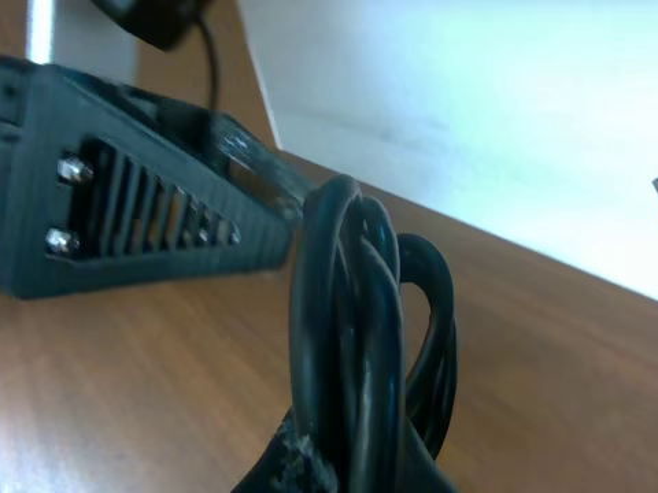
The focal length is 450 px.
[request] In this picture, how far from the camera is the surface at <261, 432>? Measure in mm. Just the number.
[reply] 525
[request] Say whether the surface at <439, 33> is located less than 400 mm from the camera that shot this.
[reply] no
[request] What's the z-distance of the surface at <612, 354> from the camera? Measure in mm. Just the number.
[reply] 510
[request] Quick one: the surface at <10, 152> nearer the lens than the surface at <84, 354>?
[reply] yes
